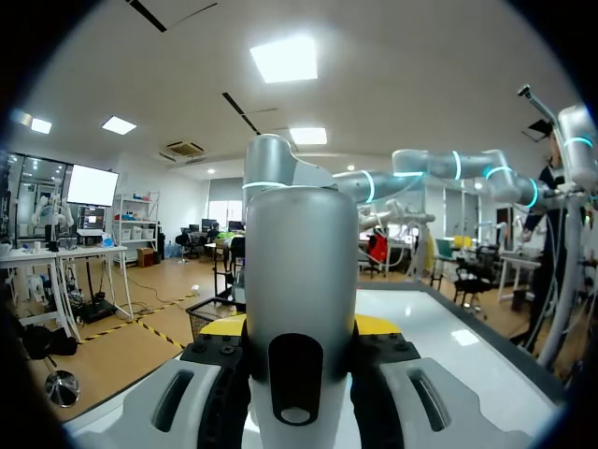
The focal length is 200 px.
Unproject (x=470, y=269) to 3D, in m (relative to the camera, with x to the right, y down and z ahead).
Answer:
(1.733, 0.399, 1.487)

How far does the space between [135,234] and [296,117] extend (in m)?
4.081

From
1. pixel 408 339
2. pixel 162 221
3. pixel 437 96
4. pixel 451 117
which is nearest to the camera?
pixel 408 339

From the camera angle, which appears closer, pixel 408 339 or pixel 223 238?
pixel 408 339

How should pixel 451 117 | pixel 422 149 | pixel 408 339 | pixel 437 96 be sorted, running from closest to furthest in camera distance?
pixel 408 339, pixel 437 96, pixel 451 117, pixel 422 149

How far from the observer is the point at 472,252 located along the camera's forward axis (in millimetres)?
3246

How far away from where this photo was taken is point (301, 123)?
282.5 cm

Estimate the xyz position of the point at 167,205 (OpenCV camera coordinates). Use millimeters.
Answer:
(-3605, -695, 4321)

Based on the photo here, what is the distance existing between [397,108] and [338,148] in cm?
168.6

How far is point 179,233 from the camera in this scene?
4.753 meters

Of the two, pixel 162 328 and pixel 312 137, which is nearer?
pixel 162 328

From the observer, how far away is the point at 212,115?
7.826 feet

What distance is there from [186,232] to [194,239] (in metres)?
0.370

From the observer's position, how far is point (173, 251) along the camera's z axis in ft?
14.743

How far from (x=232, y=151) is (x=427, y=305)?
14.249 feet

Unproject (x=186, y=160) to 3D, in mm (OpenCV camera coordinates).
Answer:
(-2919, -1769, 4073)

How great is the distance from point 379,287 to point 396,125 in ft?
9.300

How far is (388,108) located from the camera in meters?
2.140

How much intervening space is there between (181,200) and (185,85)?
3861 mm

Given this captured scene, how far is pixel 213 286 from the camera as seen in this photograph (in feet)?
9.499

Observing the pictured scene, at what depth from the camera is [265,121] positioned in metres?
2.719

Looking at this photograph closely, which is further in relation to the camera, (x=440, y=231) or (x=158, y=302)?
(x=440, y=231)

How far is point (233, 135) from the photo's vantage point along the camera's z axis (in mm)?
3119
